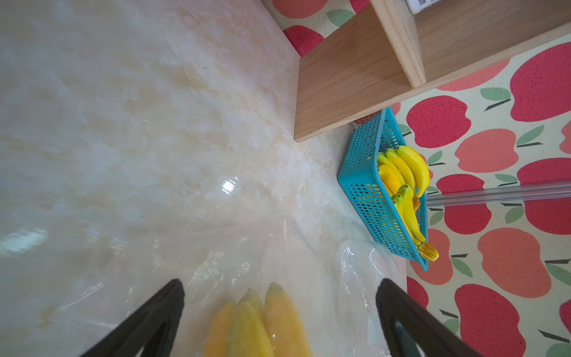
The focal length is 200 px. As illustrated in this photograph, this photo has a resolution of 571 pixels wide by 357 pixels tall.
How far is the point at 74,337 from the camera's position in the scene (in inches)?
5.95

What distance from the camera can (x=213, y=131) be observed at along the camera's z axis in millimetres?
267

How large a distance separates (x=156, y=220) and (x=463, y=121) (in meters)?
0.731

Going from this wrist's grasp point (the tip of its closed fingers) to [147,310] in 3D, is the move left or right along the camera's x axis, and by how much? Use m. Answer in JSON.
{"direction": "left", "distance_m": 0.049}

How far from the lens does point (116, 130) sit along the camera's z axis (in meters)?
0.193

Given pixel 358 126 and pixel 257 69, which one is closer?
pixel 257 69

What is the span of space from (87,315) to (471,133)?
828mm

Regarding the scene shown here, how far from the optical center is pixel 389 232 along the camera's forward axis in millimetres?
490

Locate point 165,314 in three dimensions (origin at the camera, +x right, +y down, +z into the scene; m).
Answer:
(-0.047, 0.052, 0.080)

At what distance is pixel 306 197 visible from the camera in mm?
382

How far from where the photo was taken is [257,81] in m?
0.343

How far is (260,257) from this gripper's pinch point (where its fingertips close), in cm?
20.0

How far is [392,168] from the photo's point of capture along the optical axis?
0.524 meters

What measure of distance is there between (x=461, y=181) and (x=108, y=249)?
960 mm

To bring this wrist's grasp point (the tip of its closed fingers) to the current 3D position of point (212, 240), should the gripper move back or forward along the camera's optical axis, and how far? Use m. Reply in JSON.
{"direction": "forward", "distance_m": 0.144}

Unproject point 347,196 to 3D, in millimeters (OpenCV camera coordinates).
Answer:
(163, 50, 497)

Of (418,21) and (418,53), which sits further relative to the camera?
(418,21)

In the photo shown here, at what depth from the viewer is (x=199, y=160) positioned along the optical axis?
24.6 centimetres

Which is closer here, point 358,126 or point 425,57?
point 425,57

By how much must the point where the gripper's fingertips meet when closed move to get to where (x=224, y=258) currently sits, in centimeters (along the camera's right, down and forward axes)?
(-7.1, 4.5, 15.1)

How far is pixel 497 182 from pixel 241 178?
0.872m

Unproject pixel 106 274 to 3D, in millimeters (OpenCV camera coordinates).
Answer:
(-149, 79, 170)

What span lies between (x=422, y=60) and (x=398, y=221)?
0.291 m

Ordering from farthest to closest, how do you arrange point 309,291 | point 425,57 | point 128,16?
point 309,291
point 425,57
point 128,16

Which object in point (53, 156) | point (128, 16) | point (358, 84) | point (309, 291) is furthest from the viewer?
point (309, 291)

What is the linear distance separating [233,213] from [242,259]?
58 millimetres

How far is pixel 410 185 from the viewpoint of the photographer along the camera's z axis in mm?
561
